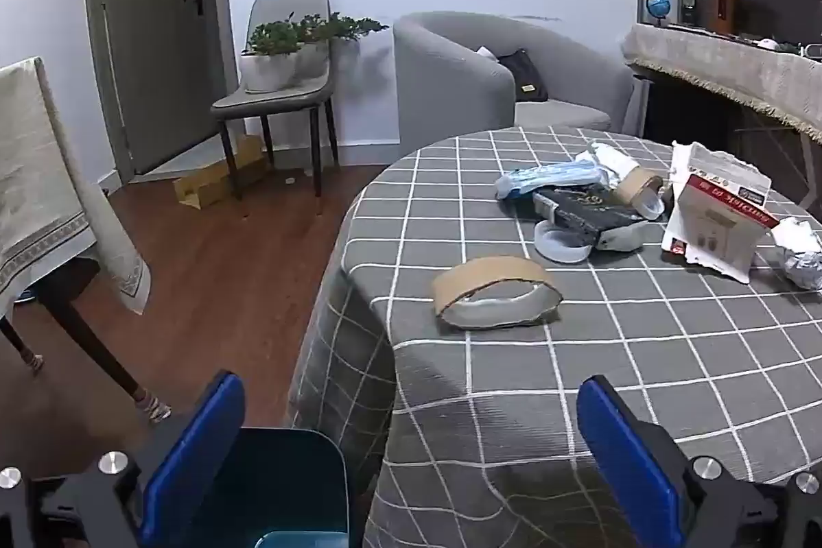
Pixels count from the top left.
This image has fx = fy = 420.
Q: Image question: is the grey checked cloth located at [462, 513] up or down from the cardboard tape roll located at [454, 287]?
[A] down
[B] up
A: A
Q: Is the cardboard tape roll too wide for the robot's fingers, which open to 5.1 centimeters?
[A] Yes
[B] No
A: B
